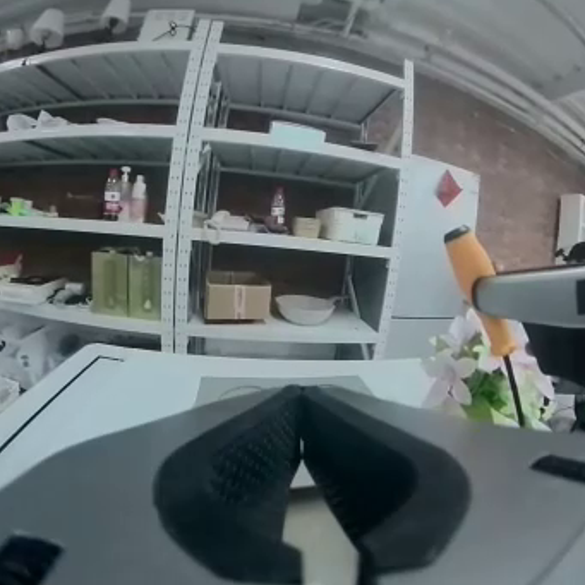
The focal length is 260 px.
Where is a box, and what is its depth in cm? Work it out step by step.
Pixel: (237, 295)
Edges: (206, 296), (270, 296)
Size in pixels = 270 - 206 = 64 px
Actual size ≈ 27.5 cm
Distance = focal length · actual size / size in pixels = 260 · 27.5 / 64 = 111.7 cm
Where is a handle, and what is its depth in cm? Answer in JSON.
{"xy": [469, 259], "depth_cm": 15.4}
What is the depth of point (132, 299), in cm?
103.9
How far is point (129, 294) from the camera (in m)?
1.036
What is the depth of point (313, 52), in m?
1.594
